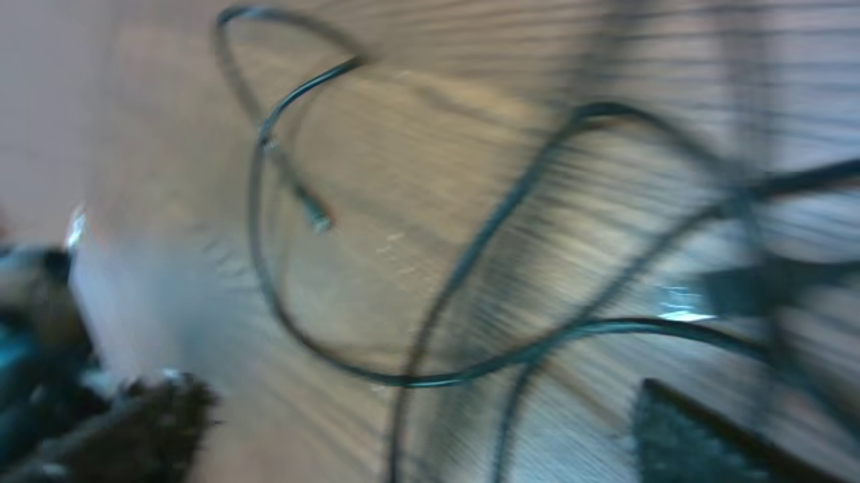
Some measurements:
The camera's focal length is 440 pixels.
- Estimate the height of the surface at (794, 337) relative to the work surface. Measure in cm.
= 0.0
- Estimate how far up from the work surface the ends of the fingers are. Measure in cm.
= 8.8
